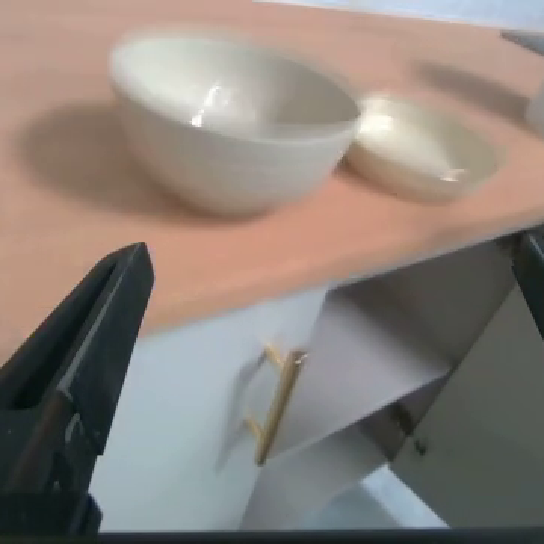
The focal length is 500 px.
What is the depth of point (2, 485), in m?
0.07
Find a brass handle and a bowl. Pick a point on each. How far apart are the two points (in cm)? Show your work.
Brass handle: pixel (289, 363), depth ≈ 35.9 cm
Bowl: pixel (238, 118), depth ≈ 37.3 cm
Offset in the image plane ≈ 18.7 cm
Depth offset = 37.3 - 35.9 = 1.4 cm
Straight-line distance = sqrt(offset in the image plane^2 + depth offset^2) = sqrt(18.7^2 + 1.4^2) = 18.8 cm
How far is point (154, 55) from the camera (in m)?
0.33
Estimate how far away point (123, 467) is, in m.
0.36
